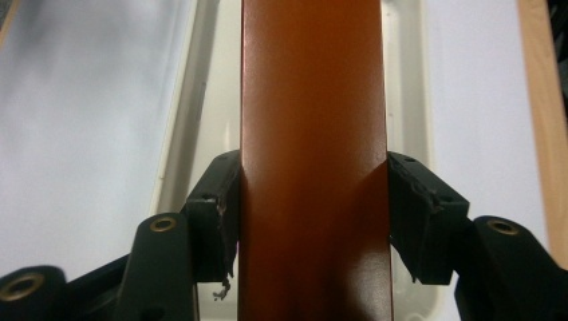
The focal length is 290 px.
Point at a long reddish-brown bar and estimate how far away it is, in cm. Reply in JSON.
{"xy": [314, 257], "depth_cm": 7.8}
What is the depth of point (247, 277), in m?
0.079
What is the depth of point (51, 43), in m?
0.230
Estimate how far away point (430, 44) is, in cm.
31.3
